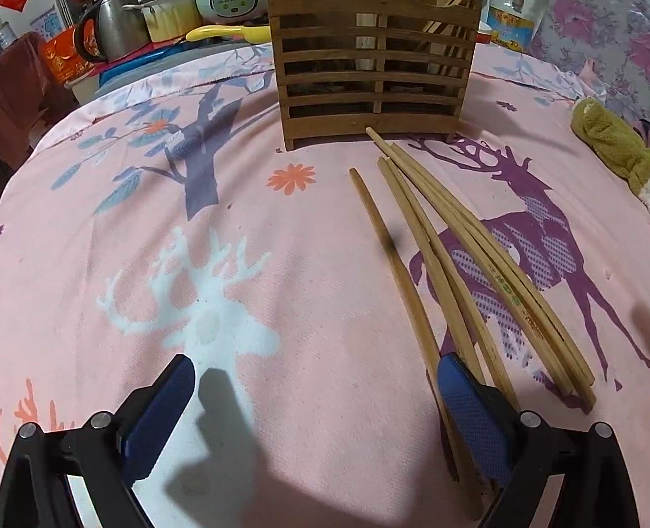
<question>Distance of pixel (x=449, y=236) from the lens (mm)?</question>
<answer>162 millimeters</answer>
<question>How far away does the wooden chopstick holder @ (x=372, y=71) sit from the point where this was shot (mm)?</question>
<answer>173 millimeters</answer>
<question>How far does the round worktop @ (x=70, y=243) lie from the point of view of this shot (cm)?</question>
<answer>16.0 centimeters</answer>
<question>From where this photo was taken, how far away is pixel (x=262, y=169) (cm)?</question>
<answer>19.5 centimeters</answer>
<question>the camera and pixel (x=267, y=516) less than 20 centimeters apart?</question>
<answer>yes</answer>
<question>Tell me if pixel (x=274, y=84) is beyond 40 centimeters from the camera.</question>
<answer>no</answer>
